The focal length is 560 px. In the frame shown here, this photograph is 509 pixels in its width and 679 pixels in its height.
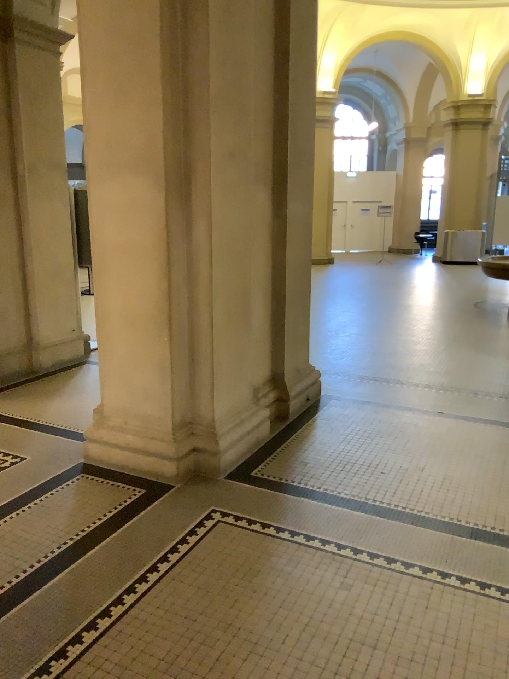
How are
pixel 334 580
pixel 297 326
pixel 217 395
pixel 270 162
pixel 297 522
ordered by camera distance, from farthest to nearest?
pixel 297 326, pixel 270 162, pixel 217 395, pixel 297 522, pixel 334 580

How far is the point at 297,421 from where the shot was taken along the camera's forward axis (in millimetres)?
4242

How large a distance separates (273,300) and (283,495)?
1.66 m

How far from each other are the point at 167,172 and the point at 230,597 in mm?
2194

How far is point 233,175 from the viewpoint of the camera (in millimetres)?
3449

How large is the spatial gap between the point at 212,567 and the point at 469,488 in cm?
158

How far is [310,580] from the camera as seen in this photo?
7.89ft

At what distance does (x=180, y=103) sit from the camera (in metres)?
3.13

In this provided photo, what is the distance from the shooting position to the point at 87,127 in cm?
322

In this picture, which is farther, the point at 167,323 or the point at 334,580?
the point at 167,323

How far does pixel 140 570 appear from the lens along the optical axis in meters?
2.46

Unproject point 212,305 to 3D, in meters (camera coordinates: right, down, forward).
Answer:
(-0.25, -0.16, 3.39)

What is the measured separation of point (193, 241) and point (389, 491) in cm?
182

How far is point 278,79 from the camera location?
394 cm

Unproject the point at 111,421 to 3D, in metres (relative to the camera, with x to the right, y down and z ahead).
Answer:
(-0.90, 0.57, 3.56)

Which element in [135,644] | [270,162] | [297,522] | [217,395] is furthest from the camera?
[270,162]

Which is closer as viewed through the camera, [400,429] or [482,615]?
[482,615]

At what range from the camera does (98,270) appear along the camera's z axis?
11.3 ft

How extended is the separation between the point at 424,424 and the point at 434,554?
65.5 inches

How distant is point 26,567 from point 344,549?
1433 mm

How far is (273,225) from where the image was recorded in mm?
4180

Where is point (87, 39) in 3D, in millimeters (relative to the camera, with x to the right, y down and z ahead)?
(-914, -1609, 3094)

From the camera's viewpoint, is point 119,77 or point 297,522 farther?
point 119,77
